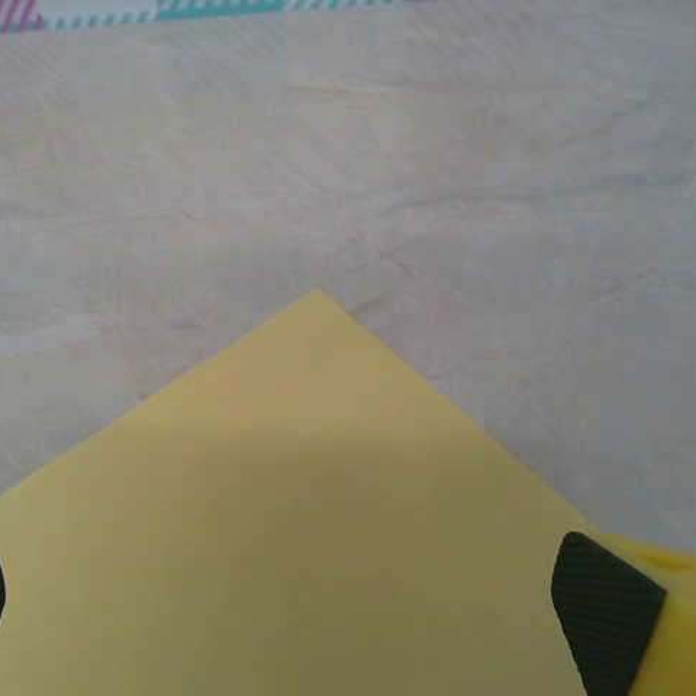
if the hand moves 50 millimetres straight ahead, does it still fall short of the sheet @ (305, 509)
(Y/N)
Y
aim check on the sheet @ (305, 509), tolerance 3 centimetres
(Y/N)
N
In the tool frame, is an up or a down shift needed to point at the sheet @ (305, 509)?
down
